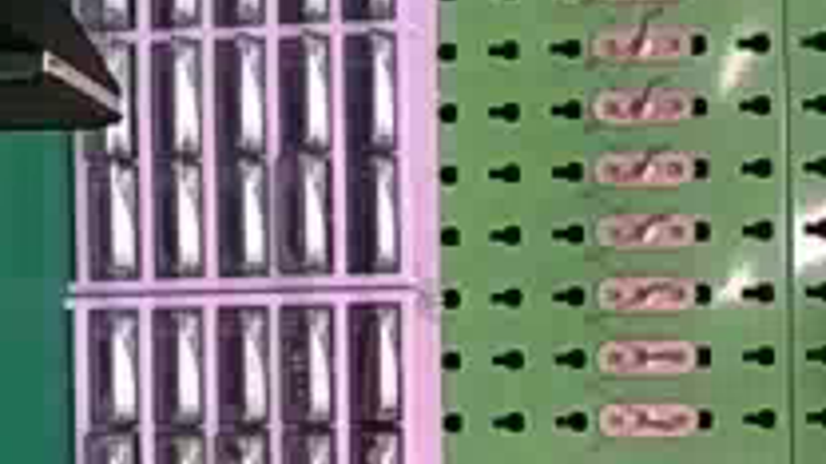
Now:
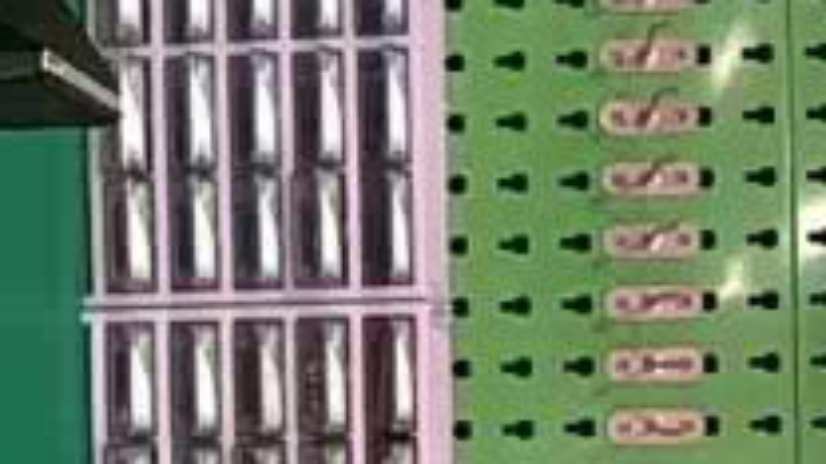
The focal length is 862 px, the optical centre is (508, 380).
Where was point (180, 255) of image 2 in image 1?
[165, 240]
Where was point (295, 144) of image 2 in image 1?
[281, 129]
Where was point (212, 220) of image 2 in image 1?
[197, 205]
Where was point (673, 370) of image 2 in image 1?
[665, 363]
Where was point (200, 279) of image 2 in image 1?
[184, 266]
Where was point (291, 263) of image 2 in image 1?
[276, 250]
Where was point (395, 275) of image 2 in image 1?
[380, 263]
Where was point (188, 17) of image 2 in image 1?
[174, 1]
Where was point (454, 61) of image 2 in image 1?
[447, 50]
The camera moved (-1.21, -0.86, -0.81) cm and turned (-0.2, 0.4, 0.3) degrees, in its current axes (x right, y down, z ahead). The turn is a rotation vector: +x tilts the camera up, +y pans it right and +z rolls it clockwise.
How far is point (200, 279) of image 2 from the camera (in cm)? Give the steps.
Match in image 1: (184, 266)
Lens distortion: small
Without the rotation = (184, 266) rotated by (0.2, -0.4, -0.3) degrees = (176, 264)
Shift in x = 176 − 200 = -24 px
Pixels from centre = 176 − 508 = -332 px
Depth = (focal length × move right − pixels from centre × move ahead) / shift = (862 × (-1.21) − (-332) × (-0.81)) / (-24) = (-1043.02 − 268.92) / (-24) = -1311.94 / (-24) = 54.7 cm
